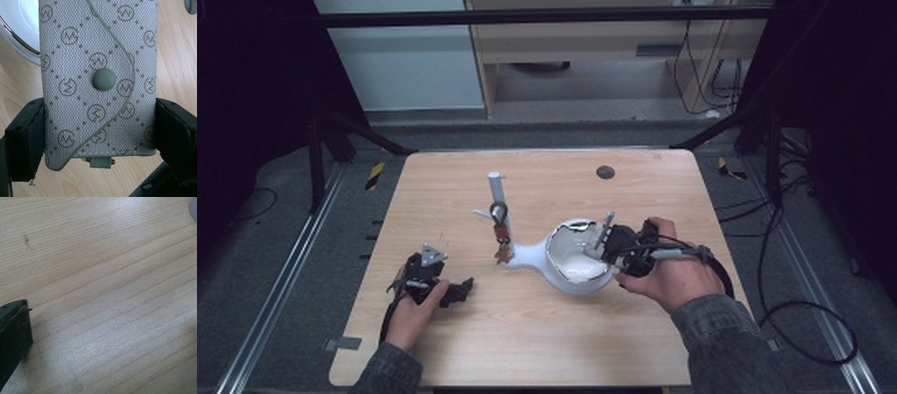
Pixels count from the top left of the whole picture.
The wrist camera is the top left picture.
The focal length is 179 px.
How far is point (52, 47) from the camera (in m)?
0.082
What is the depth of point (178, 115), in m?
0.076
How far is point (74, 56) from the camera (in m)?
0.082
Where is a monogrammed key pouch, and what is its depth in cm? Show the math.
Location: (97, 82)
Endpoints: (43, 85), (154, 85)
Size in pixels = 154 − 43 = 111 px
Physical size ≈ 5.4 cm
Distance from the camera = focal length × physical size ÷ size in pixels = 179 × 5.4 ÷ 111 = 8.7 cm
